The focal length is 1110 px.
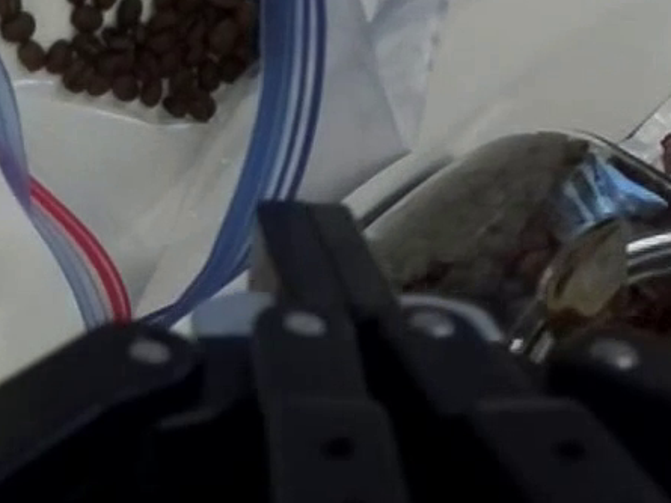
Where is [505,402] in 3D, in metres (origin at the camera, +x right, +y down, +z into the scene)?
(0.015, 0.014, 0.112)

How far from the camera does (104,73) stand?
304 millimetres

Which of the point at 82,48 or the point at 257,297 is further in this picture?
the point at 82,48

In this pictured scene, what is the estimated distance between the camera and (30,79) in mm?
293

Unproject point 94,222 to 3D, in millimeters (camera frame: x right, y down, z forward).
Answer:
(-72, -8, 327)

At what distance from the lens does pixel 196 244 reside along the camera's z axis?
35.6 cm

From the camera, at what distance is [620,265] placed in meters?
0.289

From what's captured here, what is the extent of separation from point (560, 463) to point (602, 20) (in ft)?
1.197

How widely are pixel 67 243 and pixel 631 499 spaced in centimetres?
24.7

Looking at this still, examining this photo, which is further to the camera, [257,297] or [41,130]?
[41,130]

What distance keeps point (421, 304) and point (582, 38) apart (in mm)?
325

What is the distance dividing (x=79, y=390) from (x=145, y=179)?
0.747ft

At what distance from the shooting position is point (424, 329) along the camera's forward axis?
0.132 m

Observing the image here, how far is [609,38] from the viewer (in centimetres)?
44.9

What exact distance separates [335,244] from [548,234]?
0.186m

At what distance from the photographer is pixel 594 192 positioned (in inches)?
13.29

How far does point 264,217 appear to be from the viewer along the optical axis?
0.160 m

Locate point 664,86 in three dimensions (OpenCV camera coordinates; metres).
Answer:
(0.130, -0.068, 0.484)

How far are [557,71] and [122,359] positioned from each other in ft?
1.135

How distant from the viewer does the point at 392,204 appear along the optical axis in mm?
407
